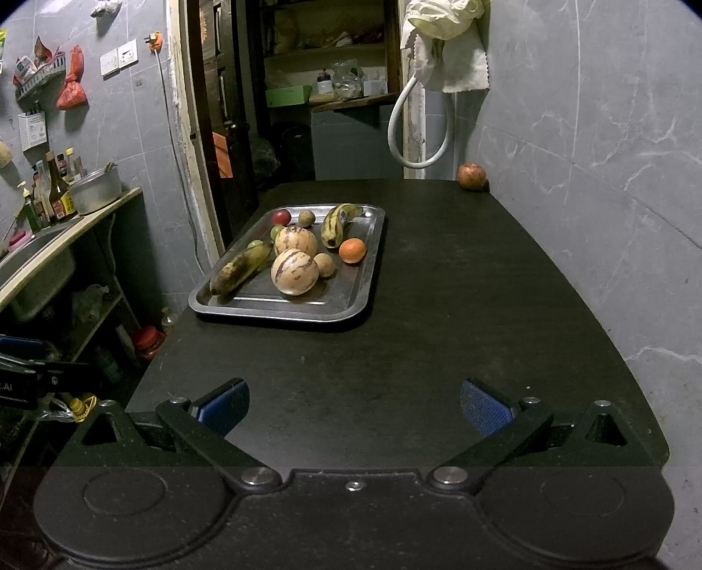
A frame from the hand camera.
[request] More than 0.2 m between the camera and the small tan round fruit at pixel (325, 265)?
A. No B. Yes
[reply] B
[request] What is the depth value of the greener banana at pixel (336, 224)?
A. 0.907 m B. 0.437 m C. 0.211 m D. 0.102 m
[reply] B
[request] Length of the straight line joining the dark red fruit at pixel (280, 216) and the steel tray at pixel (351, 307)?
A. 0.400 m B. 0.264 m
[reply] B
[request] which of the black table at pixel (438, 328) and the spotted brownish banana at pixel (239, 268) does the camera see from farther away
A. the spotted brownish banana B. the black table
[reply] A
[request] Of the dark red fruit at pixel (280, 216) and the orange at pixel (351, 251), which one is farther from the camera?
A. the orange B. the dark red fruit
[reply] B
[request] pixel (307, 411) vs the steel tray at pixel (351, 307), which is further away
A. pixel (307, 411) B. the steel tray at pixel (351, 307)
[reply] B
